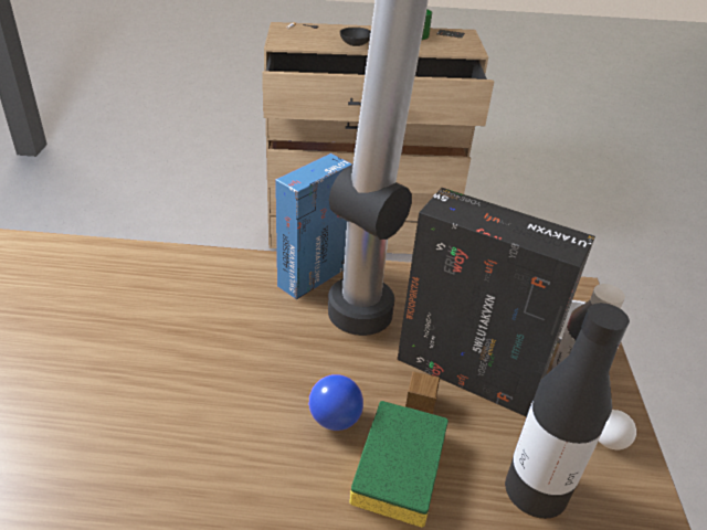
Question: What depth does the camera see the sponge at <399, 463> at? Report lengths in inches.
Answer: 24.6

Question: Estimate the distance that separates the bottle at <567, 417> and pixel <483, 290>. Report lengths in inches.
Answer: 6.2

Question: Compute the depth of the box at <488, 296> in camera coordinates. Report lengths in inches.
Answer: 25.7

Question: Find the distance between the bottle at <567, 417> and the camera. Report lengths in inches.
Answer: 21.1

Question: How much extra distance from the camera does pixel <649, 327> have compared with pixel <488, 265>? Report lengths in inches.
Answer: 63.2

Question: How far off is pixel <488, 265> from the sponge at <399, 463>? Report lengths in inches.
Answer: 8.2

Question: How far into the scene is pixel <458, 274>, counting from the camera? Report lengths in inches.
Answer: 25.8

